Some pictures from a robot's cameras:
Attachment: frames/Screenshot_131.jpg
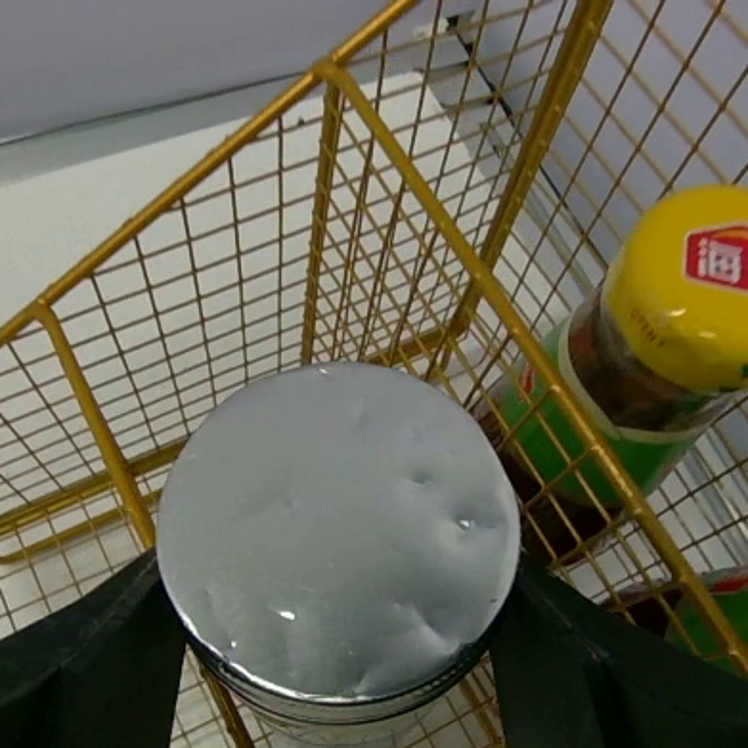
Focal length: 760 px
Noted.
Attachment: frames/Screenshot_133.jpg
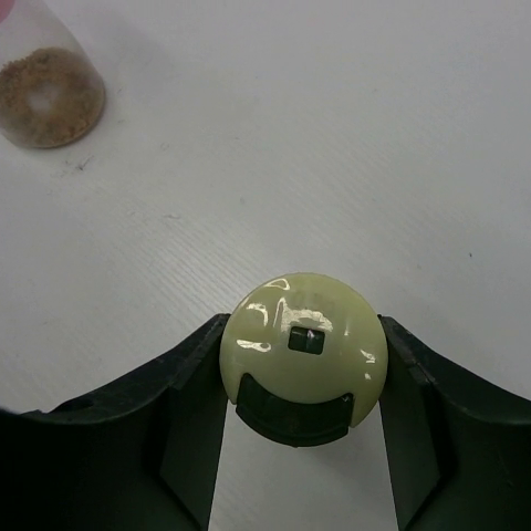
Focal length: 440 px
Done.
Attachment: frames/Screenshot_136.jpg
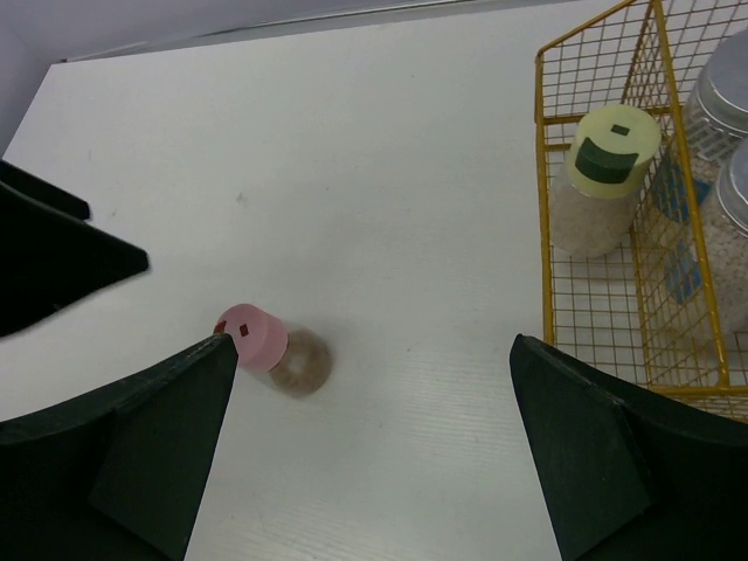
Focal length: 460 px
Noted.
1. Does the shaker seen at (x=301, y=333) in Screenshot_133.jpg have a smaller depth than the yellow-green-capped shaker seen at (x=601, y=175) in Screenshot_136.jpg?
yes
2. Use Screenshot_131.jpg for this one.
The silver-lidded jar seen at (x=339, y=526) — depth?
11 centimeters
